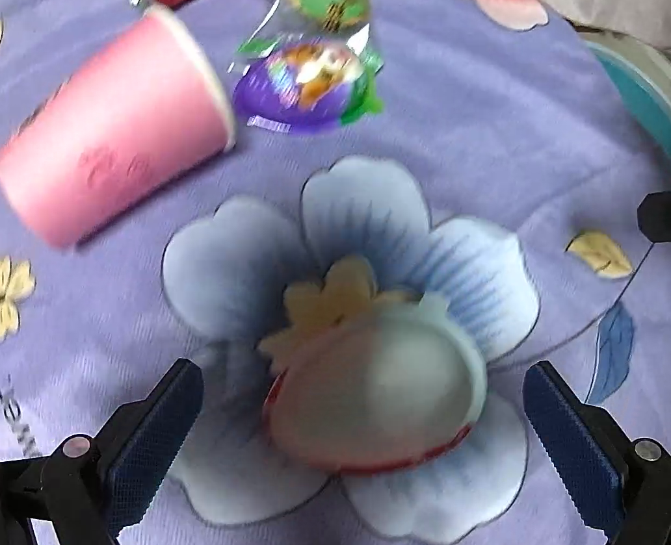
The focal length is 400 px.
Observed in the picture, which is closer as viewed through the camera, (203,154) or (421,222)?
(203,154)

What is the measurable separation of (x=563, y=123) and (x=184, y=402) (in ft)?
0.790

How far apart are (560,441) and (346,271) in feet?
0.337

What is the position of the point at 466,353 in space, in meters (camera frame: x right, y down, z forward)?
(0.043, 0.027, 0.125)

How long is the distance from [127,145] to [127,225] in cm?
4.8

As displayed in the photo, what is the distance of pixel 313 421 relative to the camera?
0.121 metres

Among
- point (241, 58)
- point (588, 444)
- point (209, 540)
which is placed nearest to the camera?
point (588, 444)

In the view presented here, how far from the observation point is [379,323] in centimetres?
13.1

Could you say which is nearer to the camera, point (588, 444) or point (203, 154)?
point (588, 444)

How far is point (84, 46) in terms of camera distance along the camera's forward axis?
193 millimetres

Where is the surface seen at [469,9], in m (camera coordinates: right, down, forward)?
(0.096, -0.193, 0.234)

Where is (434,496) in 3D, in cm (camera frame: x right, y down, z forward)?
(3.6, 8.5, 13.0)

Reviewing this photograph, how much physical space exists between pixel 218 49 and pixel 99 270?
0.141m

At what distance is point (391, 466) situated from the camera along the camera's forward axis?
0.112m

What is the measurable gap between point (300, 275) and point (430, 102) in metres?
0.118

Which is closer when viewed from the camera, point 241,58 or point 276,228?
point 276,228

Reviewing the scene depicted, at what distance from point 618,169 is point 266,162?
20.5 cm

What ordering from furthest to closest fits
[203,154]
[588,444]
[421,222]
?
[421,222]
[203,154]
[588,444]

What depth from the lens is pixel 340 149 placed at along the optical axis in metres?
0.180

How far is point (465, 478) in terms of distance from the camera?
13.3 cm

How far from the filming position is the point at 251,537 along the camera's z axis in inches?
4.66

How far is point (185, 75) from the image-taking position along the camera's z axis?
0.381ft

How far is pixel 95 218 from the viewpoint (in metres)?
0.130
